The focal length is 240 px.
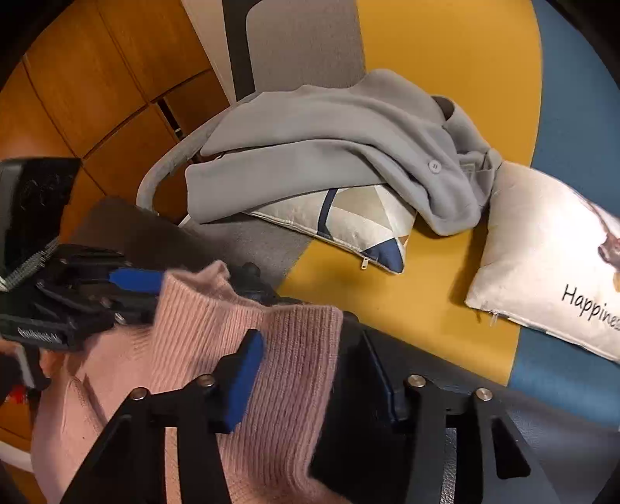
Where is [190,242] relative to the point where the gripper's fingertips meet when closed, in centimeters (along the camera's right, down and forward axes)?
(-13.2, -6.8, 10.9)

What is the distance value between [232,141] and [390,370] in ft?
1.701

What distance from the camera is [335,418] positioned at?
0.338 feet

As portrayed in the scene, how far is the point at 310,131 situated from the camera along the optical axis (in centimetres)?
33.8

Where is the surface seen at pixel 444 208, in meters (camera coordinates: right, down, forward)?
(0.199, -0.094, 0.308)

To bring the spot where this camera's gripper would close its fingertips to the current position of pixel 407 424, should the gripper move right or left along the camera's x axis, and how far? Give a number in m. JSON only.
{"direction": "right", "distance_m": 0.030}

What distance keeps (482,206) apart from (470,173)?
61 millimetres

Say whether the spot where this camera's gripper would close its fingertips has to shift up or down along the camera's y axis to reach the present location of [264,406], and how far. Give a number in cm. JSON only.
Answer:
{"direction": "down", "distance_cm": 2.3}

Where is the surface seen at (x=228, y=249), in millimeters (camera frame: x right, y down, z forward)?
(-165, -45, 465)

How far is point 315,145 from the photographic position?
0.328 metres

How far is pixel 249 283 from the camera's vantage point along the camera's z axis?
193 mm

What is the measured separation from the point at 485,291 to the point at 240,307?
0.902ft

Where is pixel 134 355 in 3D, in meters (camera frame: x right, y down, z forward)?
(-0.115, 0.055, 0.119)

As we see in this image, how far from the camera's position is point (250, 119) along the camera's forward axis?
0.441m

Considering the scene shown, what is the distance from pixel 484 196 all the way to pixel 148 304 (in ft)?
1.537

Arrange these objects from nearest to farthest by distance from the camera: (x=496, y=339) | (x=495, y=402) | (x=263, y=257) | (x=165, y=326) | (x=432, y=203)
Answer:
1. (x=495, y=402)
2. (x=165, y=326)
3. (x=496, y=339)
4. (x=432, y=203)
5. (x=263, y=257)

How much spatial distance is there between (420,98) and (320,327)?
41.9 cm

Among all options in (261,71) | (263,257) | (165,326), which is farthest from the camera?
(261,71)

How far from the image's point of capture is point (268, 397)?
9.6cm

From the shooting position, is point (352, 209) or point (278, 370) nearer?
point (278, 370)

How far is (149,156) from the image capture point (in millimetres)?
787

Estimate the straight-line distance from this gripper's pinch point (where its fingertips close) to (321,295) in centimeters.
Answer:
23.5

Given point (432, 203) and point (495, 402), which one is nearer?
point (495, 402)

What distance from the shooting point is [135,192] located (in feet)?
2.614

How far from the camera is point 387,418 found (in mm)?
65

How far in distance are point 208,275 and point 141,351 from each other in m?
0.069

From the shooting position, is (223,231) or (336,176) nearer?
(336,176)
